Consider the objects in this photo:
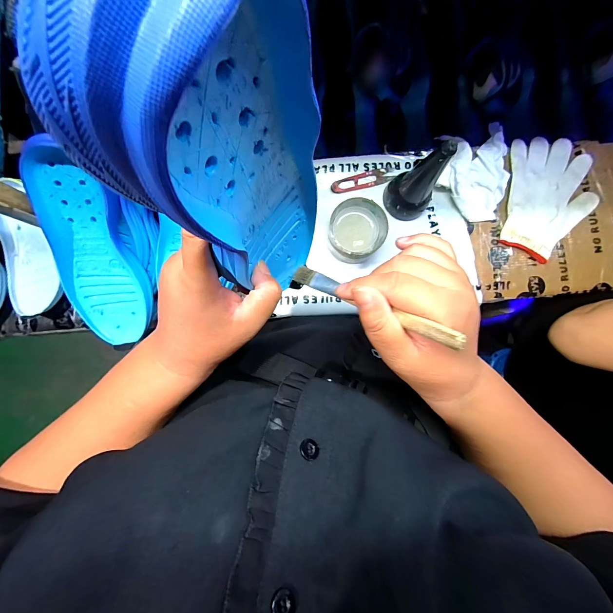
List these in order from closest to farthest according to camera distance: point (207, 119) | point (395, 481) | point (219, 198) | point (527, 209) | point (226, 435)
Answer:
1. point (207, 119)
2. point (219, 198)
3. point (395, 481)
4. point (226, 435)
5. point (527, 209)

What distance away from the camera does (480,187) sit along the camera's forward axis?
1.506 feet

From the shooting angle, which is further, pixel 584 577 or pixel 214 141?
pixel 584 577

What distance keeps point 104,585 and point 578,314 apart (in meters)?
0.579

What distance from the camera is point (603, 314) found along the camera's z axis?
392mm

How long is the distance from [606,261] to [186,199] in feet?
2.116

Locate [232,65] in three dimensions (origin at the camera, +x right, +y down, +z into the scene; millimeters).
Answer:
(-24, -77, 91)

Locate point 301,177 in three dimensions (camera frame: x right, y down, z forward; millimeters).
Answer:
(-3, -88, 194)

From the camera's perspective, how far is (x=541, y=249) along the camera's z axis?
451mm

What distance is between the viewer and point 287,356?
0.972 feet

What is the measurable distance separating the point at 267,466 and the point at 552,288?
1.742 ft

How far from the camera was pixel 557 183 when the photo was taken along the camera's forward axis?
0.459 metres

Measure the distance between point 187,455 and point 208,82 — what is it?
174 millimetres

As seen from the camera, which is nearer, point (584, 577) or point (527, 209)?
point (584, 577)

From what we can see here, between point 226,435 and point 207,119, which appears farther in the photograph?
point 226,435

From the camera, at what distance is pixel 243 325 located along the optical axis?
0.210 m

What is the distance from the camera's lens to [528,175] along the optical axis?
45.7cm

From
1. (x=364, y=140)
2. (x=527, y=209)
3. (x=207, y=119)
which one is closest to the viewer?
(x=207, y=119)

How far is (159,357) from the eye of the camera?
216 millimetres

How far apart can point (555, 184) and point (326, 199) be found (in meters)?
0.369

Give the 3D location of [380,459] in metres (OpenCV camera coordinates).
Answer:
(0.042, 0.088, 0.163)

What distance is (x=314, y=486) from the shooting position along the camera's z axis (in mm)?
165

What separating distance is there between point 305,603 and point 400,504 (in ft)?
0.221
